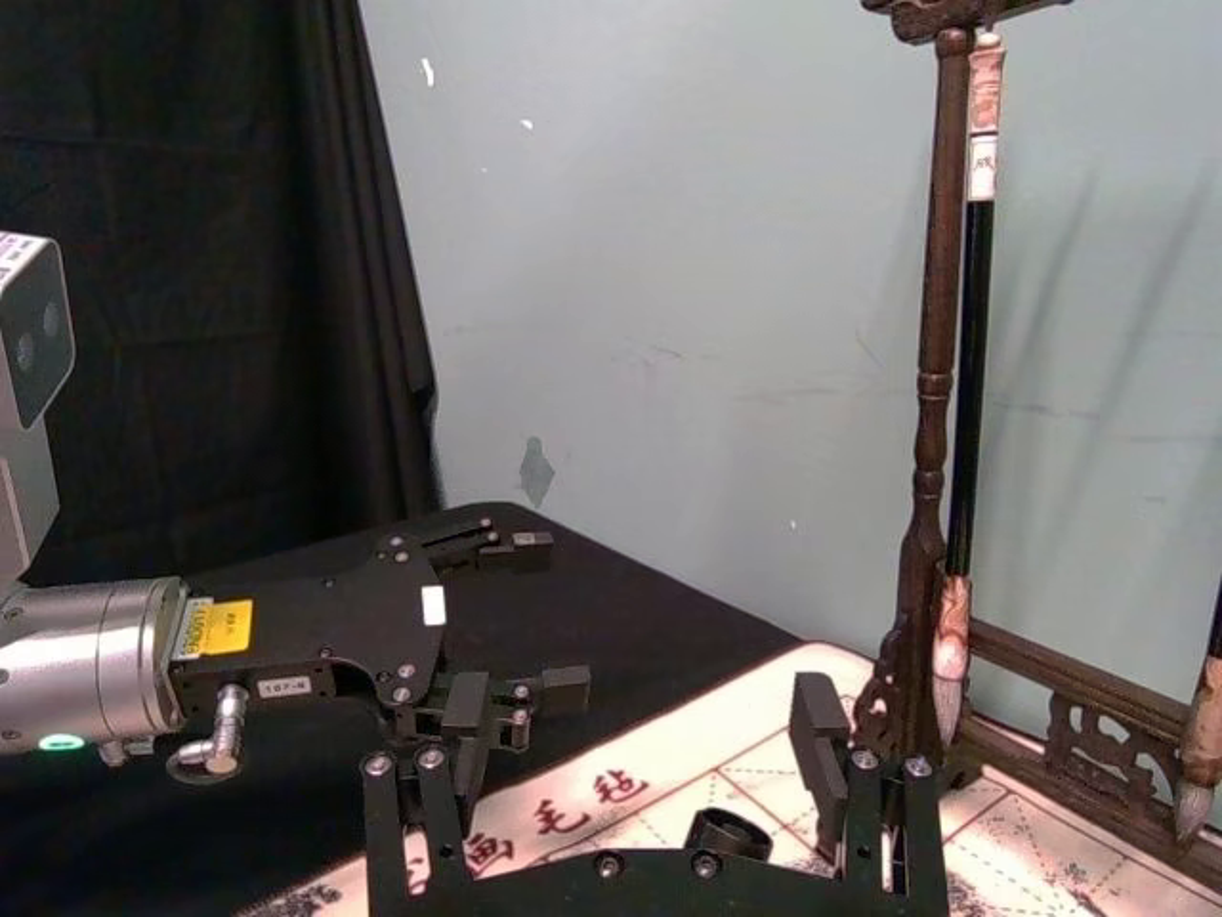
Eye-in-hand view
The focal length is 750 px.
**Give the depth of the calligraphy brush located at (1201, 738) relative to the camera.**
8.9 inches

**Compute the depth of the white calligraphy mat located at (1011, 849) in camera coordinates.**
12.7 inches

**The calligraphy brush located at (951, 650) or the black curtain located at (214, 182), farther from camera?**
The black curtain

